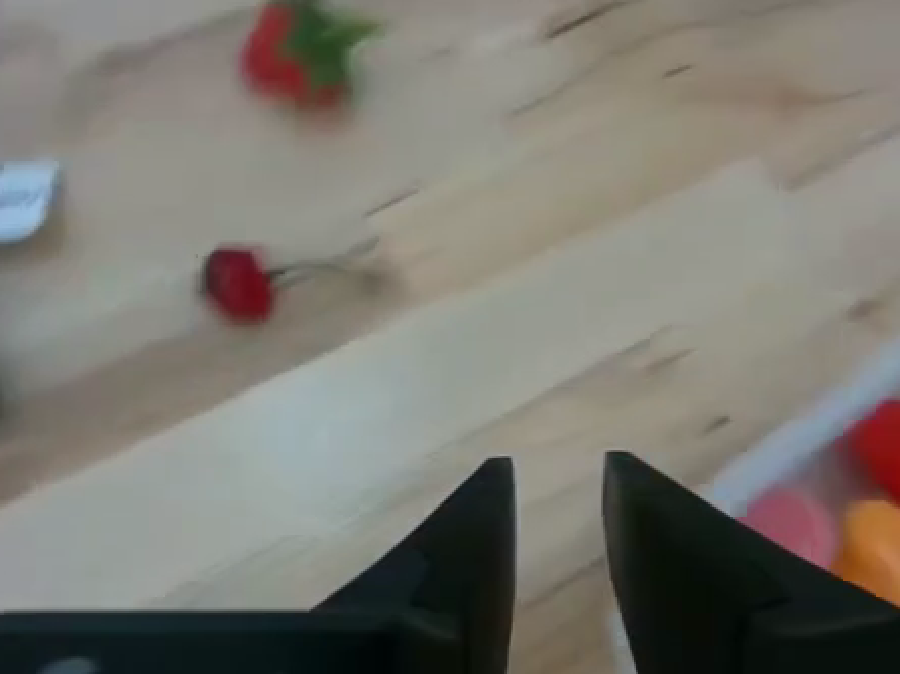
- Would pushing the small red cherry at pixel [239, 281] toward the gripper mean moving it rightward in the camera's view?
= yes
- Would a small leftward step of the gripper, as seen by the wrist camera, shrink its side-to-side gap to the small red cherry at pixel [239, 281]?
= yes
